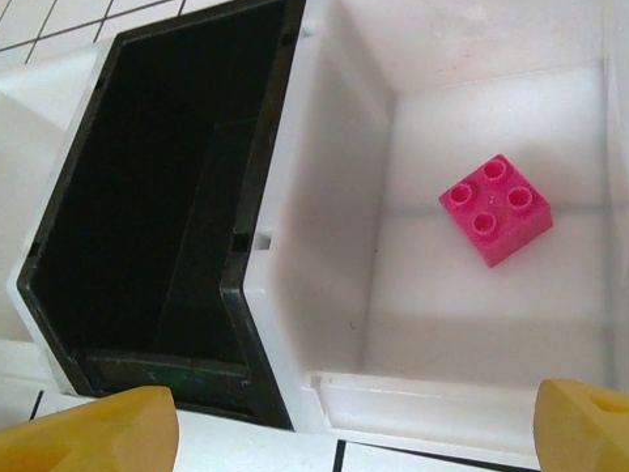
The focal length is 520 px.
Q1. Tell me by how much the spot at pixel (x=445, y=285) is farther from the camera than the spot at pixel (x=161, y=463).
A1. about 125 mm

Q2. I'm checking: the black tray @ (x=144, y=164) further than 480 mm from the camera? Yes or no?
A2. no

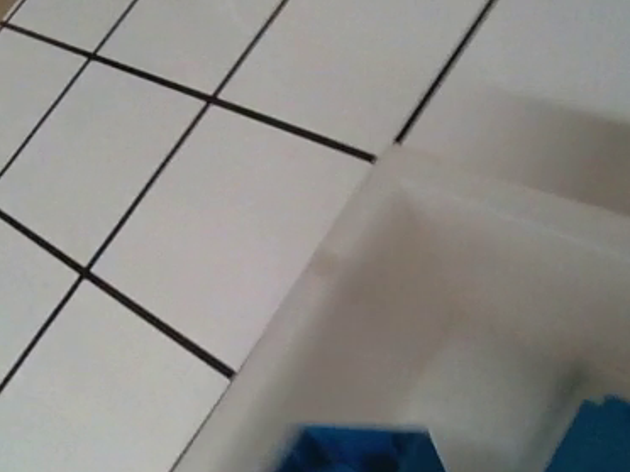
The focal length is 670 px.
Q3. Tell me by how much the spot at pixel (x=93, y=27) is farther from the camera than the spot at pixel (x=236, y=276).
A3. about 122 mm

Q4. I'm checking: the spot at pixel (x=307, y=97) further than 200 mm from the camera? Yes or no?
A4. yes

